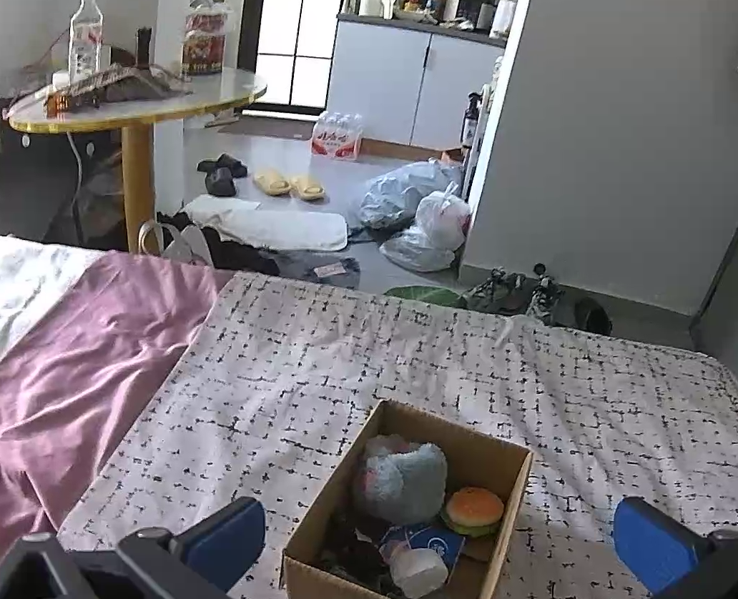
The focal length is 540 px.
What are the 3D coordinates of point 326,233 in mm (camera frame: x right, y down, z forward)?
(-152, -234, 1877)

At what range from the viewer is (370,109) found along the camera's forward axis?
8.605 ft

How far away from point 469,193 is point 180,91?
1107 mm

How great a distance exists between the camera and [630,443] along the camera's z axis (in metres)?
0.590

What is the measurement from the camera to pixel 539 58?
53.05 inches

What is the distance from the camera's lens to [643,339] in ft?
5.177

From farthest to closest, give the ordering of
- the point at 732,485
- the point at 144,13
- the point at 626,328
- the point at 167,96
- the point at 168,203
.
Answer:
the point at 168,203, the point at 626,328, the point at 144,13, the point at 167,96, the point at 732,485

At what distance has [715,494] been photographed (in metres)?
0.514

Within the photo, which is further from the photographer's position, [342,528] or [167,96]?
[167,96]

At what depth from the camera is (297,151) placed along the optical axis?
266.0 centimetres

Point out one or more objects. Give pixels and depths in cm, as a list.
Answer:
- mauve sheet [20, 412]: 53.4 cm
- black-and-white patterned cover [449, 362]: 69.5 cm
- round table [162, 109]: 79.1 cm
- cardboard box [506, 534]: 36.4 cm
- toy burger [474, 510]: 44.3 cm
- light blue plush [406, 477]: 41.7 cm

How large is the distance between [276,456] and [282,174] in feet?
6.500

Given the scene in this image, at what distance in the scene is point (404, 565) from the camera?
1.259 ft

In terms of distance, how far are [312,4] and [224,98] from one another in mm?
2363

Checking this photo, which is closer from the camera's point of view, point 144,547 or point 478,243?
point 144,547

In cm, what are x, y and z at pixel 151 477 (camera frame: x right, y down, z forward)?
(-22.2, 16.8, 48.2)

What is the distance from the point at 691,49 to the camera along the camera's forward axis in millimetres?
1219

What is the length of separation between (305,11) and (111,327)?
2.742m
